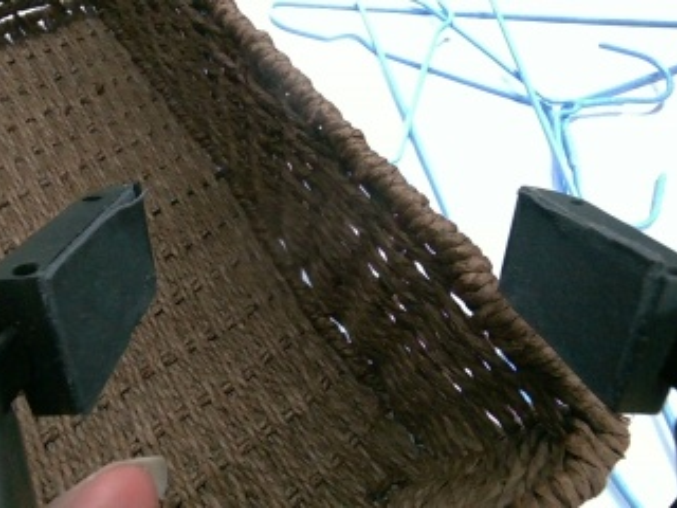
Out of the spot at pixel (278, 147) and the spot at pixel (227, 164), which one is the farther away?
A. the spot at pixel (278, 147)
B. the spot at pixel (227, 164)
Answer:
B
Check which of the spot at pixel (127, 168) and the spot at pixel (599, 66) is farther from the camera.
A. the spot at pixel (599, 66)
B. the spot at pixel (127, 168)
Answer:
A
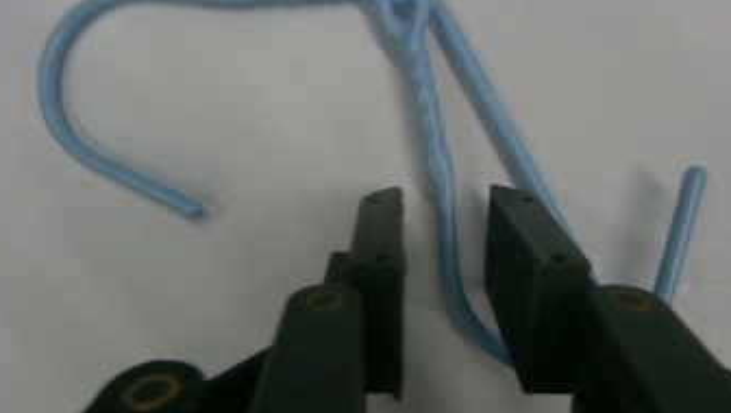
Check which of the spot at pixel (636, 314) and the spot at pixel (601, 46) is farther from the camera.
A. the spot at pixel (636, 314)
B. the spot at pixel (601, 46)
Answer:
B
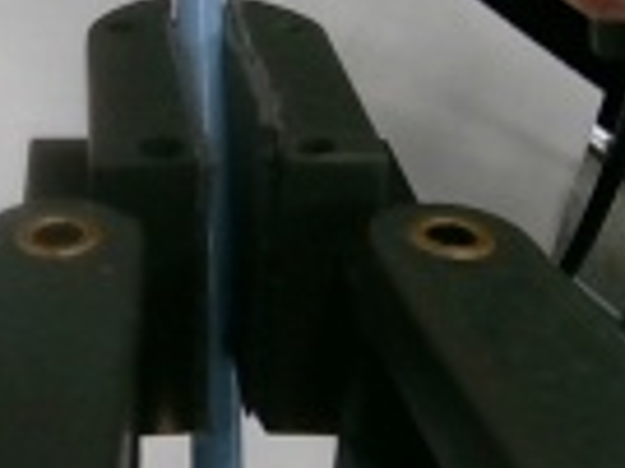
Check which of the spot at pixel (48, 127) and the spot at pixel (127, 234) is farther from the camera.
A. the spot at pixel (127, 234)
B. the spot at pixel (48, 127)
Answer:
B
